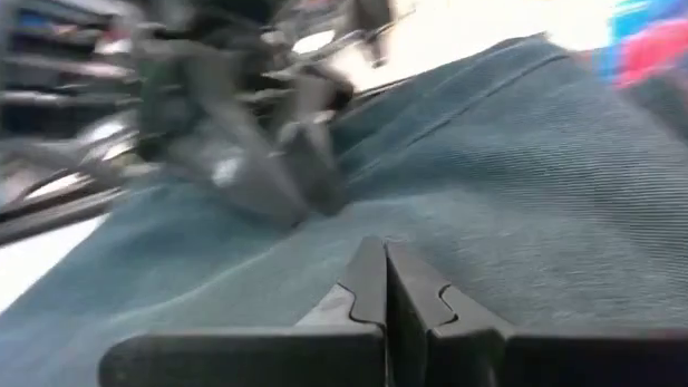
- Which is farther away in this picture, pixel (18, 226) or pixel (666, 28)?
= pixel (18, 226)
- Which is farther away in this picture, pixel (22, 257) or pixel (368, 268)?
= pixel (22, 257)
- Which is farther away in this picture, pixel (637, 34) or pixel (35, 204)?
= pixel (35, 204)
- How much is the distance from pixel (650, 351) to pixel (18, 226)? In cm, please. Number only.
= 54.7
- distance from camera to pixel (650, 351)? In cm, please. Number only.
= 3.4
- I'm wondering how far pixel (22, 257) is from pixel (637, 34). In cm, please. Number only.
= 54.7
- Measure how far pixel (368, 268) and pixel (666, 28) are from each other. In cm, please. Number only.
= 22.7
